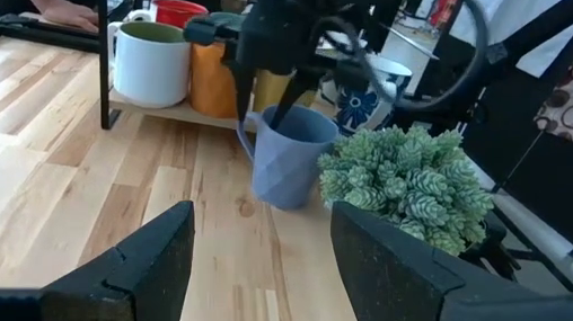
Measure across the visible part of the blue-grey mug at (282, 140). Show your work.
True span ≈ 12.2 cm
Edge pixels: (257, 197), (298, 106)
Span in the image = √((298 − 257)² + (197 − 106)²) = 100 px
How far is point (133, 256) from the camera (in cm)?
7.1
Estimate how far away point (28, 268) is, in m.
0.301
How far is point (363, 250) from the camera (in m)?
0.086
